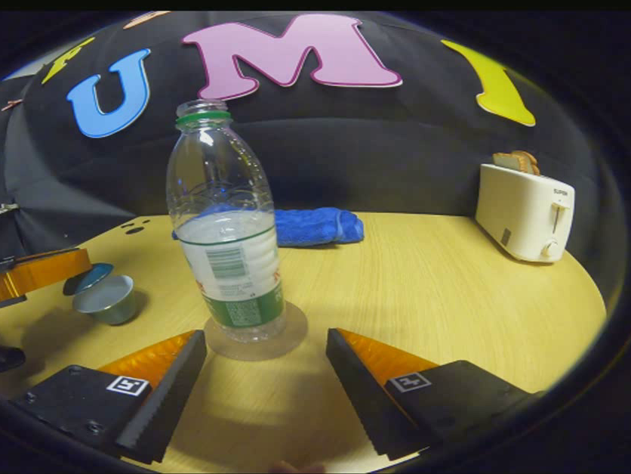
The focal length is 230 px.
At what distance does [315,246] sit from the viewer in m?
0.36

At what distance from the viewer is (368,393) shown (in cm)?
7.4

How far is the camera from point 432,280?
0.871 feet

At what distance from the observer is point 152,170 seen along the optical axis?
0.49 metres

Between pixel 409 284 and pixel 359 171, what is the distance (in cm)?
32.9

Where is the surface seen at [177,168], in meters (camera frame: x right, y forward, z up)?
(-0.073, 0.105, 0.046)

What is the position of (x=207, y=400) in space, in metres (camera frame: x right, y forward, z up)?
(-0.068, 0.105, -0.130)

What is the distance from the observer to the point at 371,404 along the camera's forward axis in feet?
0.22

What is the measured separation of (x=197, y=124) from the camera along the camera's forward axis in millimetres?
101

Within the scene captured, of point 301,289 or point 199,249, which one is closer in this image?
point 199,249

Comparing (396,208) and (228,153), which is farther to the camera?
(396,208)

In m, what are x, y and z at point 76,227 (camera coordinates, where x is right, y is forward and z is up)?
(-0.703, 0.388, 0.066)

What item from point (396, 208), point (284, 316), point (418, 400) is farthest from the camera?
point (396, 208)

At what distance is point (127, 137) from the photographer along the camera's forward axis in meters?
0.39

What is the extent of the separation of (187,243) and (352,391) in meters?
0.13

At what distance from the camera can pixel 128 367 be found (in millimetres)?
60

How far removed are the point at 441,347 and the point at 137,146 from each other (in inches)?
29.81

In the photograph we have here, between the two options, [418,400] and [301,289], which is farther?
[301,289]

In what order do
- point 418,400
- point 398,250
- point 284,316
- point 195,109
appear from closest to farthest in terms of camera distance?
point 418,400
point 195,109
point 284,316
point 398,250

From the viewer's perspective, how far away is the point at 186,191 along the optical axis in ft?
0.36

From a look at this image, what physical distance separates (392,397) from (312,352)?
0.11 metres

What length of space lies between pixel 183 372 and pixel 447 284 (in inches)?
11.85

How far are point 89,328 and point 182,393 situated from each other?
8.63 inches
